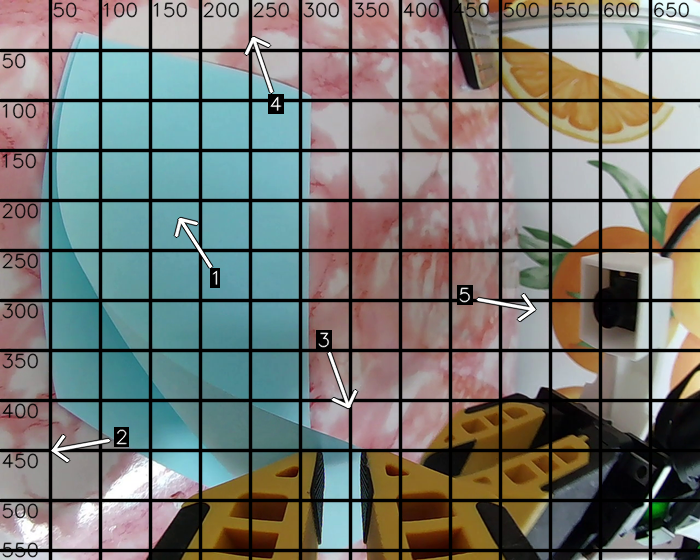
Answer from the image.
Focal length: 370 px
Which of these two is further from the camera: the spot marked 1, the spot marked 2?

the spot marked 1

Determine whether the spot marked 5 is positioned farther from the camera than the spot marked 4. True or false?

true

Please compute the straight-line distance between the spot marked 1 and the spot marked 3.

approx. 12 cm

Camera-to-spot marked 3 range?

approx. 17 cm

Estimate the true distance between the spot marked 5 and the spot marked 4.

approx. 62 cm

